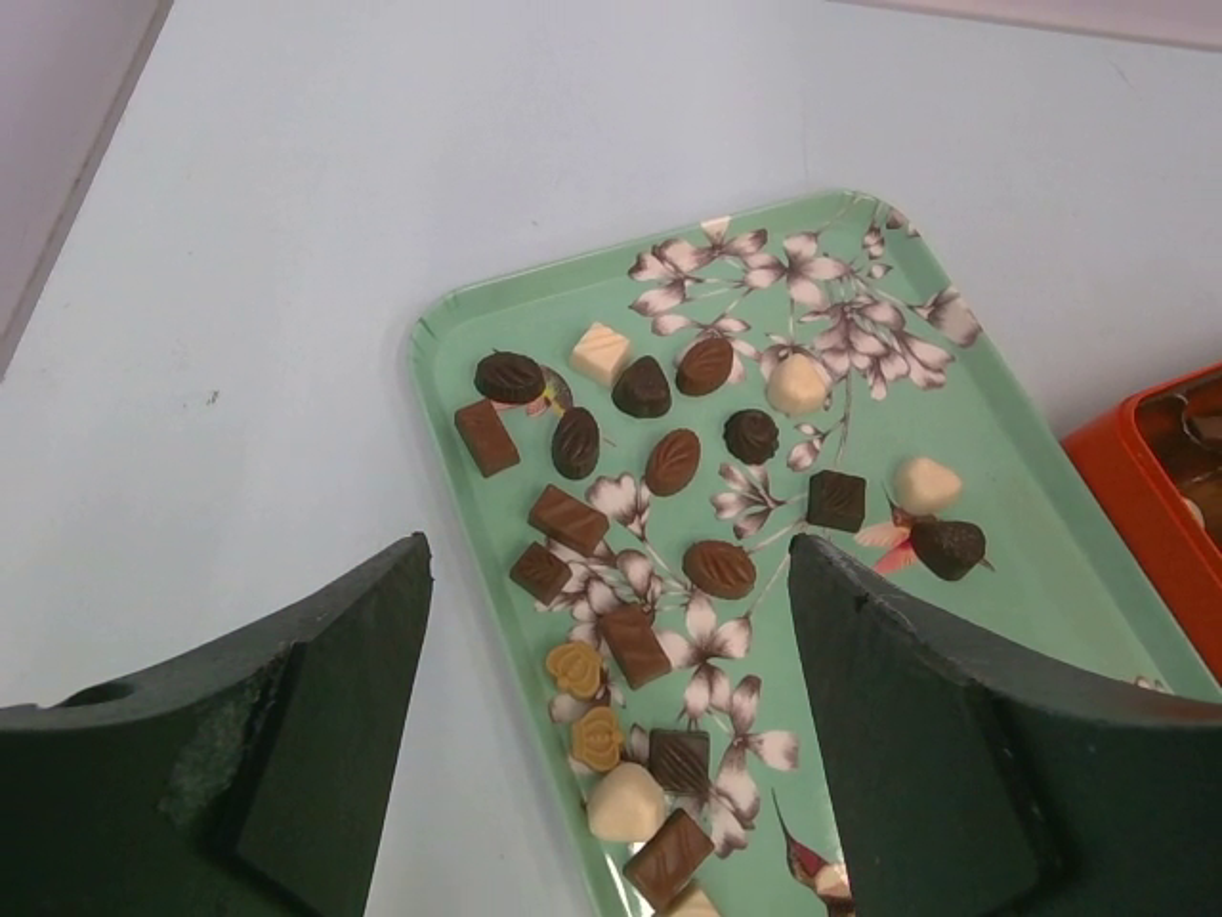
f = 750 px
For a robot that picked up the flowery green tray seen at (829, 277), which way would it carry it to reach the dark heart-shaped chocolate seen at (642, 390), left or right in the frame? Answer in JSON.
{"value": "left"}
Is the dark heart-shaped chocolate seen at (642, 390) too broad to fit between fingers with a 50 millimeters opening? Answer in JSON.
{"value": false}
